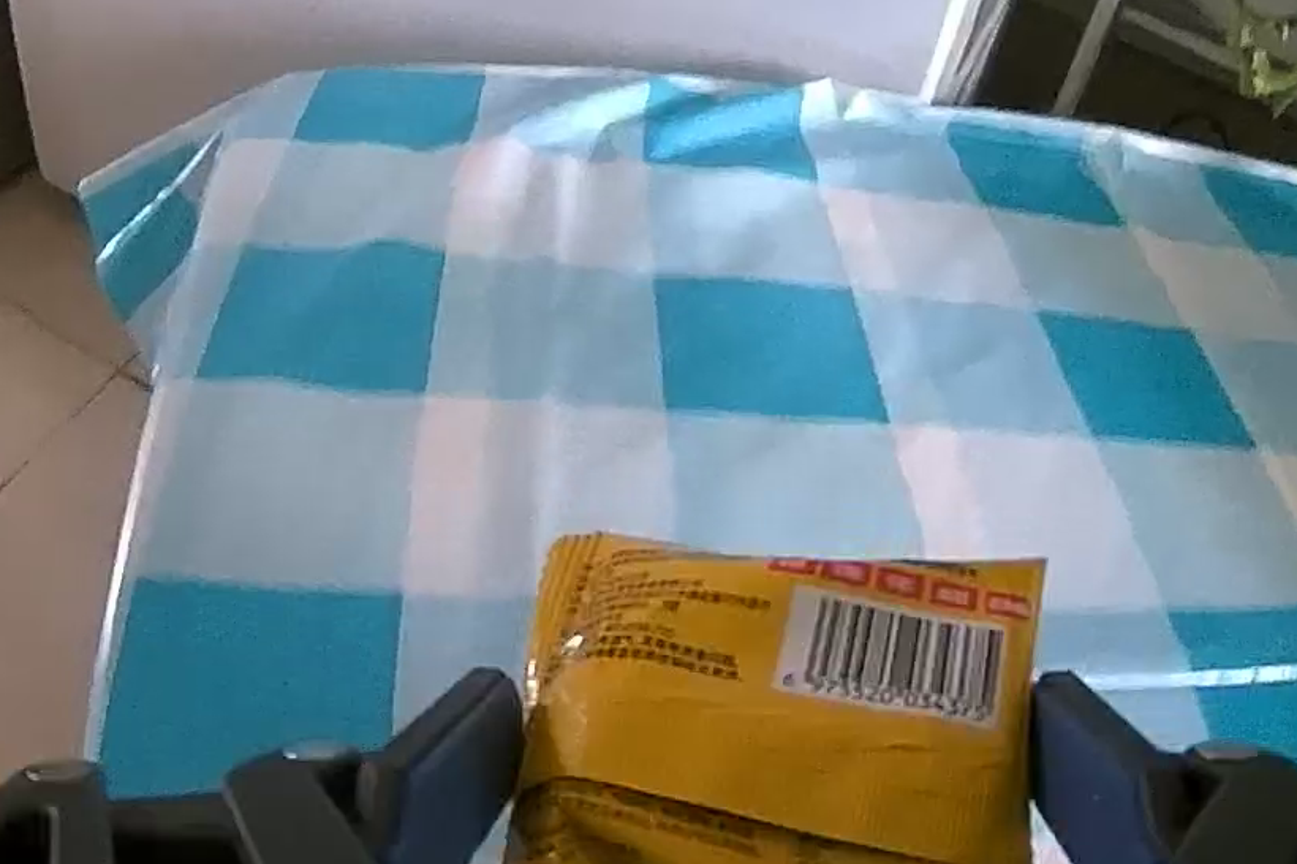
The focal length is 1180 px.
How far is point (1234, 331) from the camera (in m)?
0.359
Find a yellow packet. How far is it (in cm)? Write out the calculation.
Pixel: (775, 754)
Endpoints: (529, 719), (1027, 800)
Size in pixels = sqrt((1027 - 529)**2 + (800 - 719)**2) = 505 px
True size ~ 5.7 cm
Distance = focal length * true size / size in pixels = 1180 * 5.7 / 505 = 13.3 cm
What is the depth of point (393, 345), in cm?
27.2
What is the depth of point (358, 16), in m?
0.468
